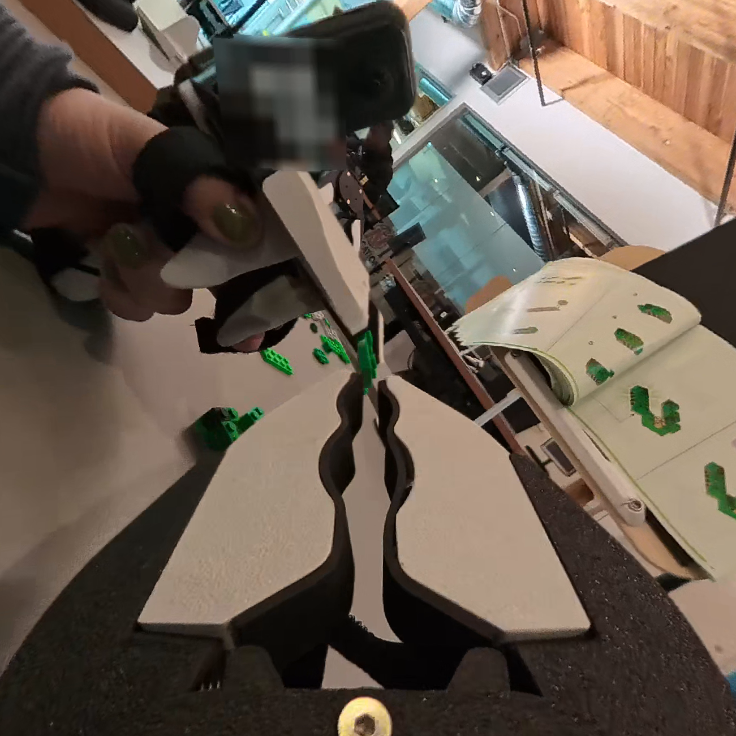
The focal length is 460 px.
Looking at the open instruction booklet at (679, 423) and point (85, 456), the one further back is the open instruction booklet at (679, 423).
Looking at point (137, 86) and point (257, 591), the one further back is point (137, 86).
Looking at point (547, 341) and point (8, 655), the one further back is point (547, 341).
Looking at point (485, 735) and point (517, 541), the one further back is point (517, 541).
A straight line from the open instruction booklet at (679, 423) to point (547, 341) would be 14.6 centimeters long.
